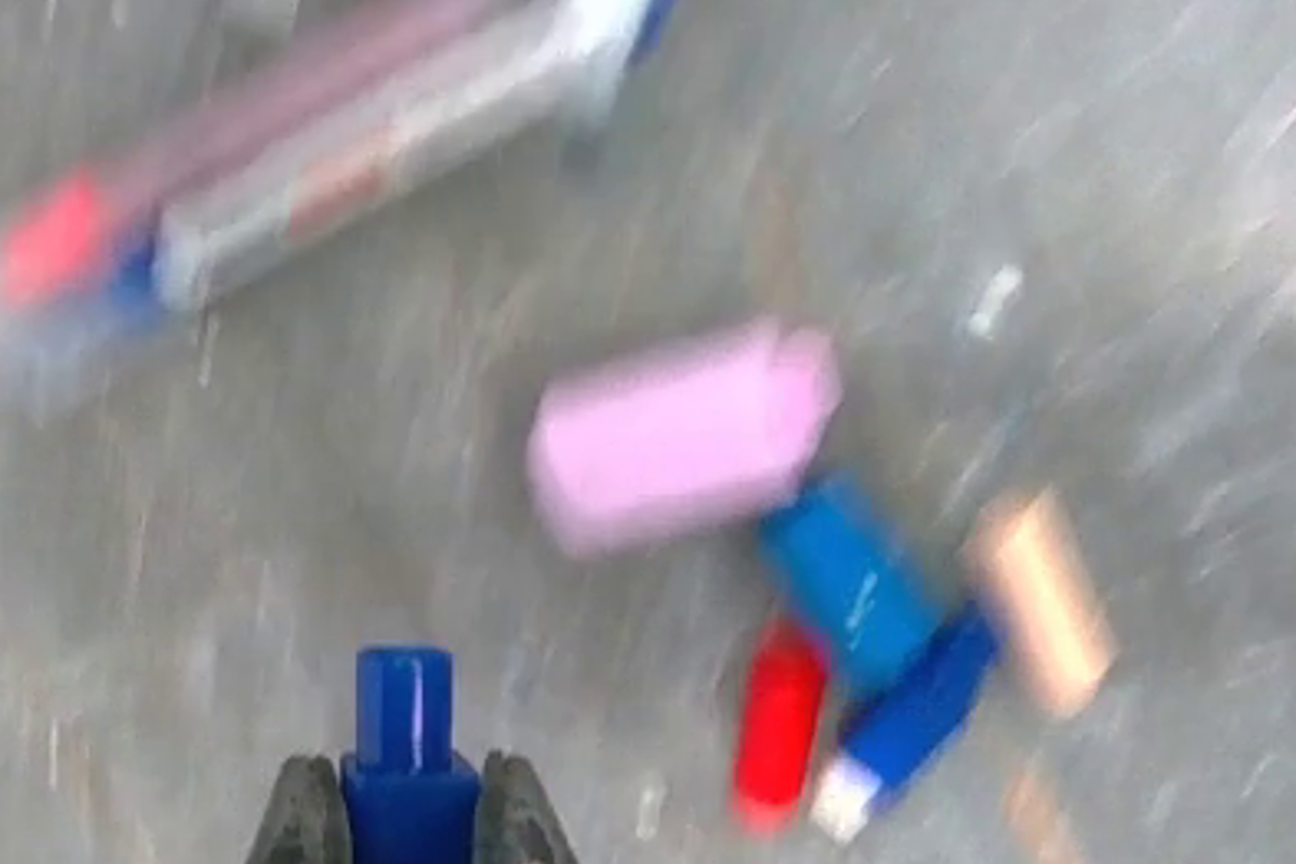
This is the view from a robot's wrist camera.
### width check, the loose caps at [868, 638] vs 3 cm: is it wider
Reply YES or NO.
NO

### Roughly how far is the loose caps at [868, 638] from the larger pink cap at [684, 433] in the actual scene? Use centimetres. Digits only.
4.4

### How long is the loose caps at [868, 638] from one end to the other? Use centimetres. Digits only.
3.1

